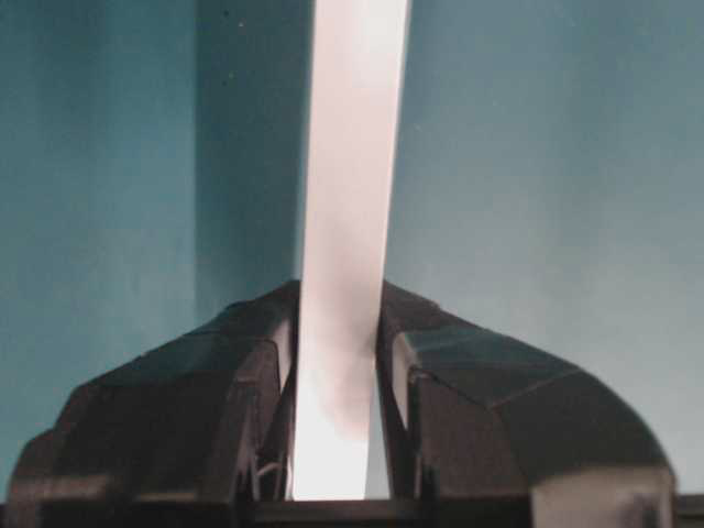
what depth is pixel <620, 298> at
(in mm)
241

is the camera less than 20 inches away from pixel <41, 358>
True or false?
true

